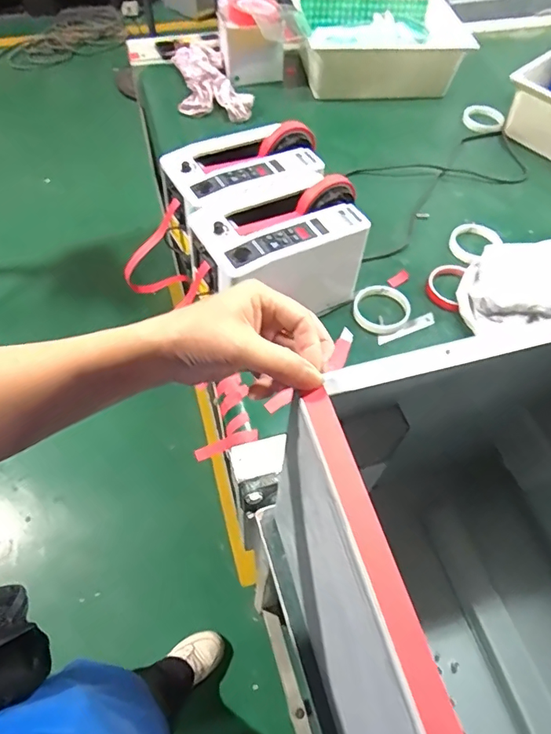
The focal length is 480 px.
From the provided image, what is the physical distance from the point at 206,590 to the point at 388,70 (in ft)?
4.266

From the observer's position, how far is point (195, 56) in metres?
1.095

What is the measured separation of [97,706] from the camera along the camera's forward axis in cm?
40.5

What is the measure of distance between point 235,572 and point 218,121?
1.075 m

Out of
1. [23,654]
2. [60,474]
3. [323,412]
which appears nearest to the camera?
[323,412]

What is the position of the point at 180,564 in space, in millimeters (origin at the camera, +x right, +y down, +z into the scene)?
(-247, 514, 1255)

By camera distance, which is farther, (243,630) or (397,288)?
(243,630)

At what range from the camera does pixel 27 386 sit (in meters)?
0.293

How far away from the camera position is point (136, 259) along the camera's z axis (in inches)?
29.83

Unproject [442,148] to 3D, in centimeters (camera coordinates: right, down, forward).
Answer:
(34.6, -45.3, 99.8)

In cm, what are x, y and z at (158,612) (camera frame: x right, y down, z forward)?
(-28.8, 60.8, 119.0)

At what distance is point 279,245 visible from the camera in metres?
0.604

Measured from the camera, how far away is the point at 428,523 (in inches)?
21.26

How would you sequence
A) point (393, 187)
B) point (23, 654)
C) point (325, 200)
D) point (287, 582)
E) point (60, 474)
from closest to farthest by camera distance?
1. point (23, 654)
2. point (287, 582)
3. point (325, 200)
4. point (393, 187)
5. point (60, 474)

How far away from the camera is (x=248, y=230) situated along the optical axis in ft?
2.072

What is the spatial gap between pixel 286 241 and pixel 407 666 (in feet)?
1.598

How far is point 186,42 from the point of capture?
115.2 centimetres

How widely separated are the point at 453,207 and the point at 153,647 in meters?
1.170

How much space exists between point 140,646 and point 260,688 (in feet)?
0.975

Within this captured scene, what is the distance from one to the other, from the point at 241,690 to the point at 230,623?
0.141 meters

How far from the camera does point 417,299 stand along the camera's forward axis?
75.8 cm

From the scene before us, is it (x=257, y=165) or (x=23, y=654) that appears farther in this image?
(x=257, y=165)

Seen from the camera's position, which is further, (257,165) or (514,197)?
(514,197)
